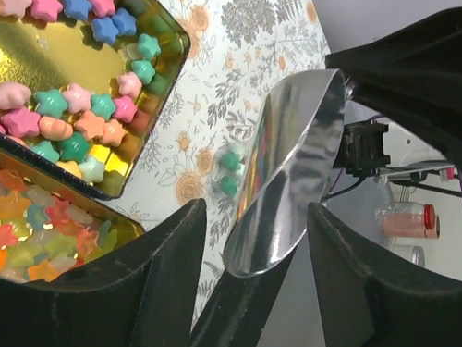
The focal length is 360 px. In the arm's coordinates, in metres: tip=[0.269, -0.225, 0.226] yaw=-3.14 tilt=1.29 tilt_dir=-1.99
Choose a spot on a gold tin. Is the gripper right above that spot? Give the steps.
Gold tin: pixel (30, 52)
Spot straight below the gripper: (248, 208)
Error right in the picture: about -0.017 m
Error up in the picture: about 0.122 m
Picture right, in the arm's axes = (cos(yaw), sin(yaw)) = (cos(-3.14), sin(-3.14)) = (-1.000, -0.002)
Picture up, in the arm's axes = (-sin(yaw), cos(yaw)) = (0.002, -1.000)
Move = error right * picture right + error up * picture up = -0.017 * (-1.000, -0.002) + 0.122 * (0.002, -1.000) = (0.017, -0.122) m
Goal = tip + move = (0.269, -0.225) + (0.017, -0.122) = (0.286, -0.347) m
Distance to move = sqrt(0.017^2 + (-0.122)^2) = 0.123 m
Lined up (within 0.02 m)? 0.123 >= 0.02, so no
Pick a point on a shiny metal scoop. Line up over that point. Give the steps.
Shiny metal scoop: pixel (297, 135)
Spot straight below the gripper: (248, 208)
Error right in the picture: about 0.009 m
Error up in the picture: about 0.031 m
Picture right, in the arm's axes = (cos(yaw), sin(yaw)) = (cos(-3.14), sin(-3.14)) = (-1.000, -0.002)
Picture up, in the arm's axes = (-sin(yaw), cos(yaw)) = (0.002, -1.000)
Move = error right * picture right + error up * picture up = 0.009 * (-1.000, -0.002) + 0.031 * (0.002, -1.000) = (-0.009, -0.031) m
Goal = tip + move = (0.269, -0.225) + (-0.009, -0.031) = (0.260, -0.256) m
Distance to move = sqrt((-0.009)^2 + (-0.031)^2) = 0.032 m
Lined up already (within 0.02 m)? 0.032 >= 0.02, so no
